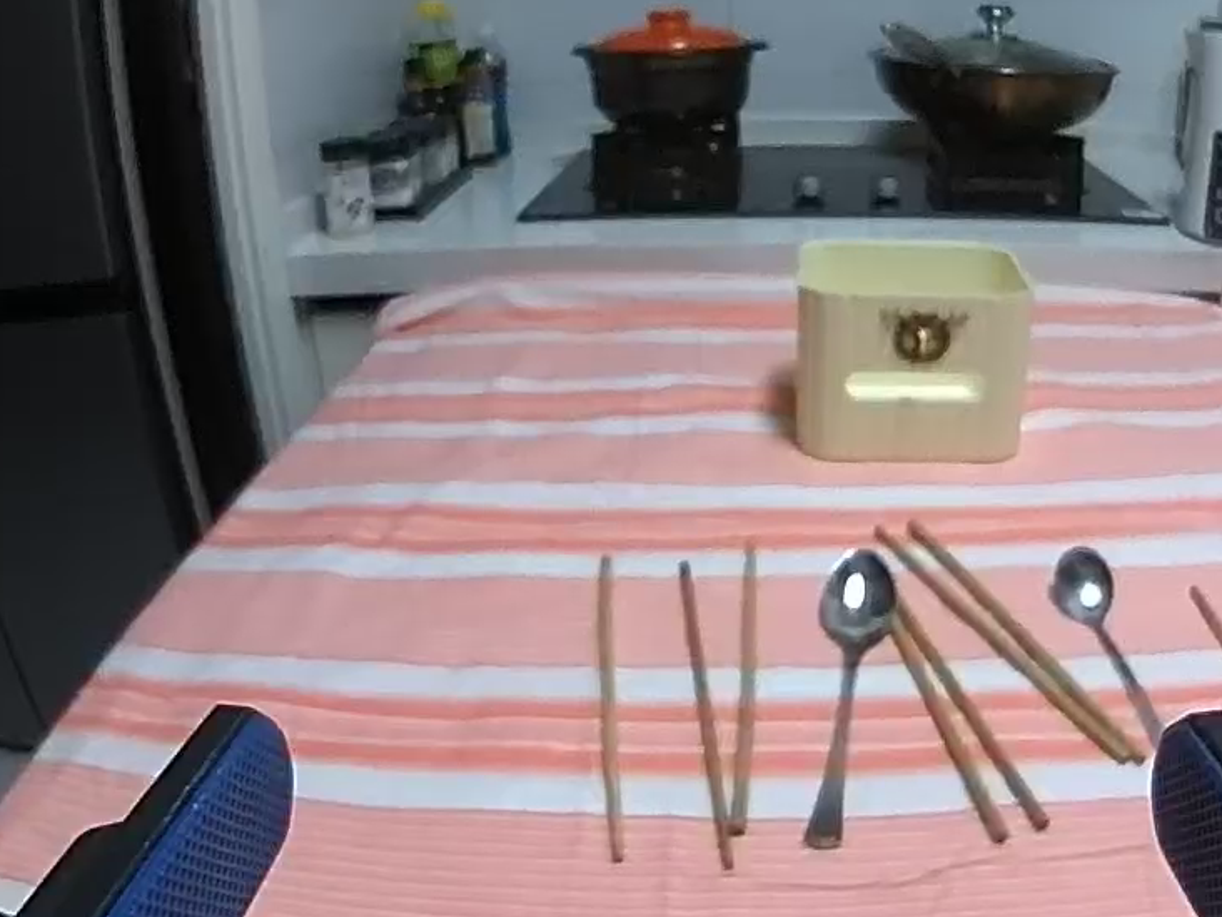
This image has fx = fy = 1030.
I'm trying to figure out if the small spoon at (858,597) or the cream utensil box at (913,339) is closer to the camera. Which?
the small spoon
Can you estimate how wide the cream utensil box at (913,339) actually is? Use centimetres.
15.7cm
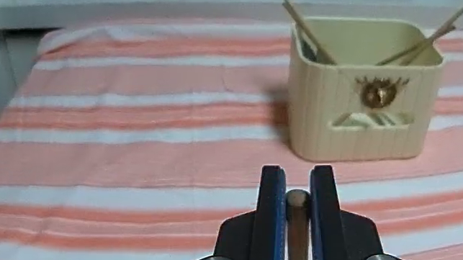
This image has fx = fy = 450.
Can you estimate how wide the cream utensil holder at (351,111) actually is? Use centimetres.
16.4cm
